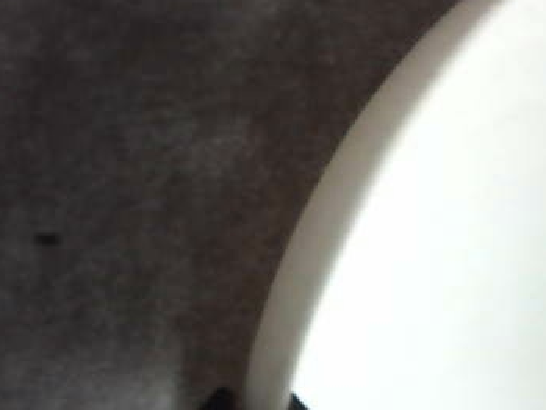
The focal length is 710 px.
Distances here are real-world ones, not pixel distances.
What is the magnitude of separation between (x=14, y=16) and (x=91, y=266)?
1.67 inches

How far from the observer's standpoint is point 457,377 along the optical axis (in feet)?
0.563

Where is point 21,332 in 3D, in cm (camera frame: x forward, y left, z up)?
(11.7, 4.2, -2.1)

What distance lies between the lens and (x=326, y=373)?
13.9cm

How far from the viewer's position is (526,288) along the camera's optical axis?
0.178 m

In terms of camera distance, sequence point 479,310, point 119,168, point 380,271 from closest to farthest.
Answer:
point 119,168, point 380,271, point 479,310

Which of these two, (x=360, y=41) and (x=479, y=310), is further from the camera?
(x=479, y=310)

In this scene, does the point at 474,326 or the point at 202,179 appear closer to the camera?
the point at 202,179

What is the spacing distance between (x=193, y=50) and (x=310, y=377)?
0.212 ft

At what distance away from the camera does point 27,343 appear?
11.8cm

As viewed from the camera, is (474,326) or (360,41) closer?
(360,41)

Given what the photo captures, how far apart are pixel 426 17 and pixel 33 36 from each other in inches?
3.19

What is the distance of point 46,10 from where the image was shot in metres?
0.107

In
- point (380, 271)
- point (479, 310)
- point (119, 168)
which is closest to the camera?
point (119, 168)

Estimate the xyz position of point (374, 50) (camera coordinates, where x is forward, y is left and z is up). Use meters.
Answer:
(0.144, -0.020, 0.031)

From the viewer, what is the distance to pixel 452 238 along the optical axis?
0.153 metres

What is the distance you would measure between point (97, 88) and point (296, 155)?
0.140ft

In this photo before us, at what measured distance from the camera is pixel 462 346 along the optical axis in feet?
0.553

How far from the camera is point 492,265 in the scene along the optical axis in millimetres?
165

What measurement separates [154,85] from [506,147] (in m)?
0.078

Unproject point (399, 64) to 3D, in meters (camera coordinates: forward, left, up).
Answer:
(0.142, -0.025, 0.027)

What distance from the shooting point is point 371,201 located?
0.417 feet

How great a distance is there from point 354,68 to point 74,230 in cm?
6.3
